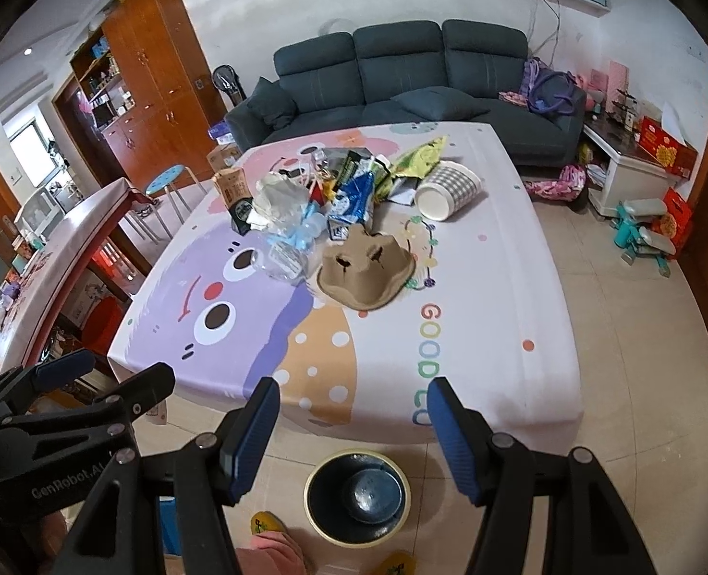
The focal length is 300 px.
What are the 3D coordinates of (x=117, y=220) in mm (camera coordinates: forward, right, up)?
(917, -986, 302)

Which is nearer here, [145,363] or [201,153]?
[145,363]

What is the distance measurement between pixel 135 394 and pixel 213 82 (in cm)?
275.7

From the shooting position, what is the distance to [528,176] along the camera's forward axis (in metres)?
1.396

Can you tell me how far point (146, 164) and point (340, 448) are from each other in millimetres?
3071

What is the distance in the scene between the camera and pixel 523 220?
0.352 m

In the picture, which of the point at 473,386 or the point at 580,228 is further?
the point at 580,228

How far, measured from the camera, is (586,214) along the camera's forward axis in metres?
1.201

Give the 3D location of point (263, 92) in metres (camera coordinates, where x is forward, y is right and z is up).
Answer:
(1.510, -0.565, 1.252)

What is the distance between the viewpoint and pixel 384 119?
1.390 meters

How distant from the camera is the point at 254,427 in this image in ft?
0.280

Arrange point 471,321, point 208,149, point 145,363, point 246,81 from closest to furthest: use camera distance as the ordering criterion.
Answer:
point 471,321 < point 145,363 < point 246,81 < point 208,149

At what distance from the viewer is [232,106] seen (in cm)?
207.4

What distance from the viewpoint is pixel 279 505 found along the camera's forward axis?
0.711 metres

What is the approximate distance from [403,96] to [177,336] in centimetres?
151.8

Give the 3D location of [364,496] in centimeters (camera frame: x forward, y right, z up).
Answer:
(68.1, 3.2, -58.9)

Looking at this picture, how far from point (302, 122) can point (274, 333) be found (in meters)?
1.738

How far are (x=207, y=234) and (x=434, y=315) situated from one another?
42.6cm

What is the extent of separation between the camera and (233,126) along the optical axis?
1.427m

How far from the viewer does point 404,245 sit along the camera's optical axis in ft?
1.188

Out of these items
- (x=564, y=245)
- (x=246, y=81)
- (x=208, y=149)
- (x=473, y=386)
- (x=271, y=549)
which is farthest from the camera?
(x=208, y=149)

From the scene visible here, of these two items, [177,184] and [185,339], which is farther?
[177,184]

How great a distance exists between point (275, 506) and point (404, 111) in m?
1.855
